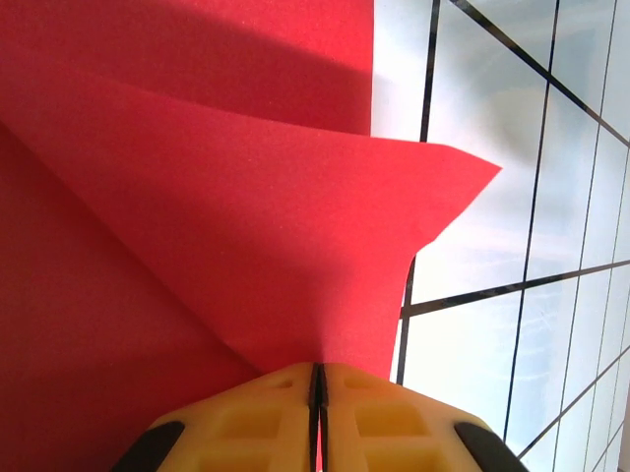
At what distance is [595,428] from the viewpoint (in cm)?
35.5

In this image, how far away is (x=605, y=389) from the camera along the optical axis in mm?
368

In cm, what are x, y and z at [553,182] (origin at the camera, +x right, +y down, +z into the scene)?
(12.7, -2.9, 20.3)

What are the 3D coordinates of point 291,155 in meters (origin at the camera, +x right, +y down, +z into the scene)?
(-0.004, -0.017, 0.080)

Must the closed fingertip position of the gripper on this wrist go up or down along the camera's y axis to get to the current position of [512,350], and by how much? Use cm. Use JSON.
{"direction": "down", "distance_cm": 2.1}

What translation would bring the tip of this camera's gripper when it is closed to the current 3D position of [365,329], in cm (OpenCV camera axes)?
(1.3, -0.9, 1.1)

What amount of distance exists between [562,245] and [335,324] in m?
0.192

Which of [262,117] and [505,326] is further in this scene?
[505,326]

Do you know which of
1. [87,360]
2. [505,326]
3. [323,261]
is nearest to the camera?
[87,360]

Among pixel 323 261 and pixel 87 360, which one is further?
pixel 323 261

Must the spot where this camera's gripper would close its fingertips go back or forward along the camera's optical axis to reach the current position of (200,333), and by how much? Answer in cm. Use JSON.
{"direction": "back", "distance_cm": 1.8}

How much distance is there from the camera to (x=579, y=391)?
297 millimetres

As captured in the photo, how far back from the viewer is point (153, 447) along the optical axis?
5.7 centimetres

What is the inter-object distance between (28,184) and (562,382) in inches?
12.26

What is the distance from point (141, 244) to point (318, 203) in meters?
0.037

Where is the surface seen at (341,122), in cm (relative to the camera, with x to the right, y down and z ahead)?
(0.7, -2.8, 9.5)

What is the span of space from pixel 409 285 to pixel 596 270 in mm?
248

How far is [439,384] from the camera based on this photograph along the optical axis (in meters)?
0.144

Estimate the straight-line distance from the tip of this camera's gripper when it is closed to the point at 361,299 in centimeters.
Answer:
2.3

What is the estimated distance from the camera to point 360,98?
0.322 ft

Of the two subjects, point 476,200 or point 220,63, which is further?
point 476,200

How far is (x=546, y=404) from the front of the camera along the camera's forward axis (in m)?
0.241

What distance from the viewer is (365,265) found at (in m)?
0.099

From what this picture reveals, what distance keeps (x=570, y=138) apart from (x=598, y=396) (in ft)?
0.863

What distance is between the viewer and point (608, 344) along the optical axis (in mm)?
354

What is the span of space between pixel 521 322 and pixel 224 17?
191 mm

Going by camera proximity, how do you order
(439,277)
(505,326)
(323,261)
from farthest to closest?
(505,326), (439,277), (323,261)
